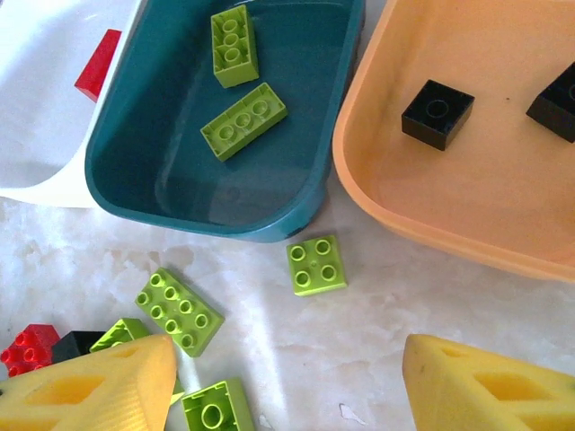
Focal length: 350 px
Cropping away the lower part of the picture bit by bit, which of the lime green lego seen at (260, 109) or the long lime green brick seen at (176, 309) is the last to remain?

The lime green lego

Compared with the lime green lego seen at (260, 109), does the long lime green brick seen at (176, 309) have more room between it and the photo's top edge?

Yes

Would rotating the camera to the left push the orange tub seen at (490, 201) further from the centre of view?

Yes

